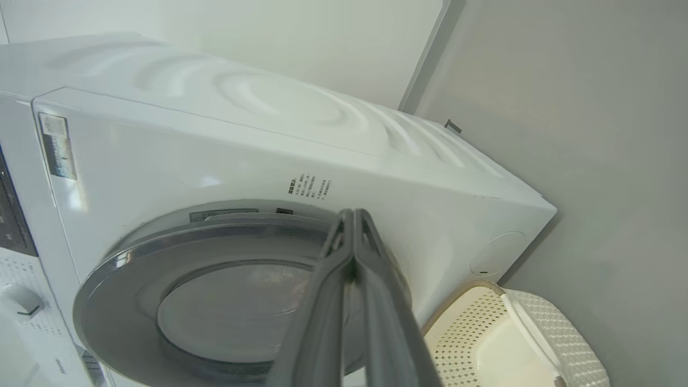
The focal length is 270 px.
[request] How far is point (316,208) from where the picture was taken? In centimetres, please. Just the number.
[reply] 31.8
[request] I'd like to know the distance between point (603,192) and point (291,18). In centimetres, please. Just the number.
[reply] 76.1
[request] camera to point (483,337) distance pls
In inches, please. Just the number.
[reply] 19.1
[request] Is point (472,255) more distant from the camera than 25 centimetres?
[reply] Yep.
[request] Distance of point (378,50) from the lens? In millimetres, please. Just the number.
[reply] 753
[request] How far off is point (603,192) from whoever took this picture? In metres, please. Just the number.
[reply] 0.404
